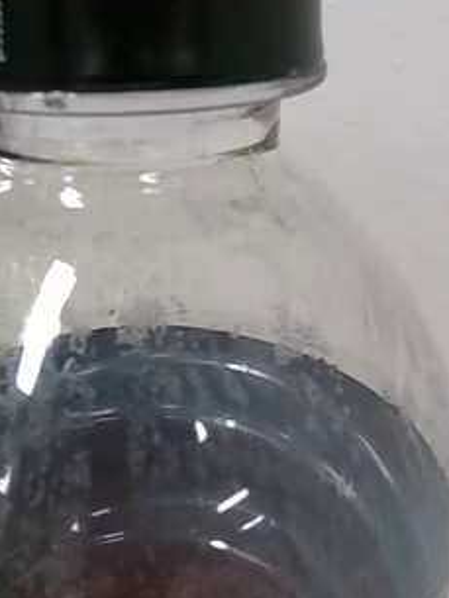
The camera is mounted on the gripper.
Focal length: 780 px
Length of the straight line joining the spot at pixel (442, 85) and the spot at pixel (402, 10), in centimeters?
2.6 centimeters

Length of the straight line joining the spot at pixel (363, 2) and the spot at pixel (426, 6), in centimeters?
2.0 centimeters

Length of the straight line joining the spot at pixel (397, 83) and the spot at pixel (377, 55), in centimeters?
1.1 centimeters

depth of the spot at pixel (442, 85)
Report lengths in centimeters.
I'd estimate 26.3 centimeters.

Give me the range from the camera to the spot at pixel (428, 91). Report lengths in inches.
Somewhere near 10.5 inches.

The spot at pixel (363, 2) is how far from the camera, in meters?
About 0.265 meters from the camera.

